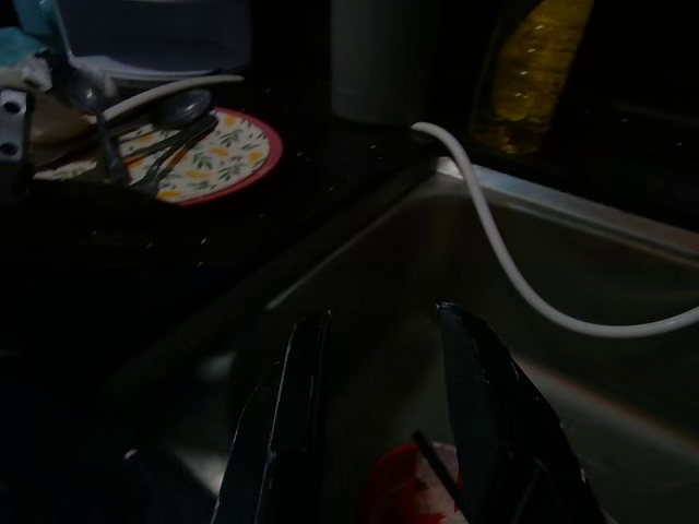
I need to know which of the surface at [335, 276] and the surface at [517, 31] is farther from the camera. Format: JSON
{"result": "surface at [517, 31]"}
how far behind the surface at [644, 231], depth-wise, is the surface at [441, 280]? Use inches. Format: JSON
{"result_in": 3.4}
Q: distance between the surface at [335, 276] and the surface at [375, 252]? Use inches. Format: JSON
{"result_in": 2.2}
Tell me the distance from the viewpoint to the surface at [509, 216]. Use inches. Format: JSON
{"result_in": 16.1}
